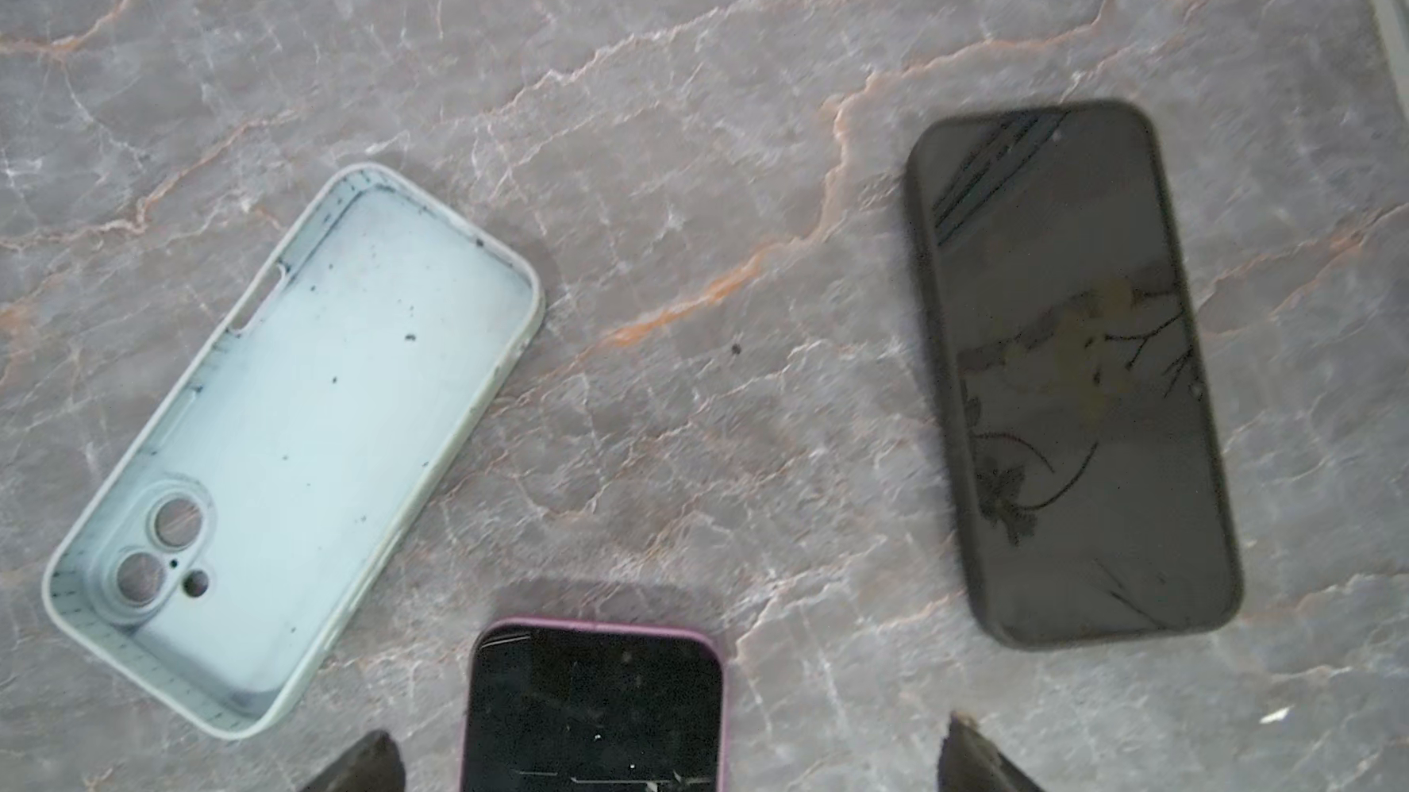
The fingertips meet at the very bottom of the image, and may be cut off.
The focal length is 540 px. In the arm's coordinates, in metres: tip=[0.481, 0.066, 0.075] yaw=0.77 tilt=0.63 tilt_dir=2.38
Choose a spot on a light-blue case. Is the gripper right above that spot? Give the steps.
Light-blue case: pixel (298, 444)
Going straight down, the gripper lands at: (667, 685)
Gap right in the image ~ -0.110 m
Gap up in the image ~ 0.063 m
Image right, in the arm's axes = (cos(yaw), sin(yaw)) = (cos(0.77), sin(0.77)) = (0.718, 0.696)
Image up, in the arm's axes = (-sin(yaw), cos(yaw)) = (-0.696, 0.718)
Move = gap right * image right + gap up * image up = -0.110 * (0.718, 0.696) + 0.063 * (-0.696, 0.718) = (-0.123, -0.031) m
Target = tip + move = (0.481, 0.066) + (-0.123, -0.031) = (0.358, 0.035) m
Length of the move = sqrt((-0.123)**2 + (-0.031)**2) = 0.127 m
Lined up (within 0.02 m)? 0.127 >= 0.02, so no
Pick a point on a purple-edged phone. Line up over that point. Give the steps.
Purple-edged phone: pixel (586, 791)
Going straight down, the gripper lands at: (667, 685)
Gap right in the image ~ -0.022 m
Gap up in the image ~ -0.027 m
Image right, in the arm's axes = (cos(yaw), sin(yaw)) = (cos(0.77), sin(0.77)) = (0.718, 0.696)
Image up, in the arm's axes = (-sin(yaw), cos(yaw)) = (-0.696, 0.718)
Move = gap right * image right + gap up * image up = -0.022 * (0.718, 0.696) + (-0.027) * (-0.696, 0.718) = (0.003, -0.035) m
Target = tip + move = (0.481, 0.066) + (0.003, -0.035) = (0.484, 0.031) m
Length of the move = sqrt(0.003**2 + (-0.035)**2) = 0.035 m
Lined up before moving (within 0.02 m)? 0.035 >= 0.02, so no
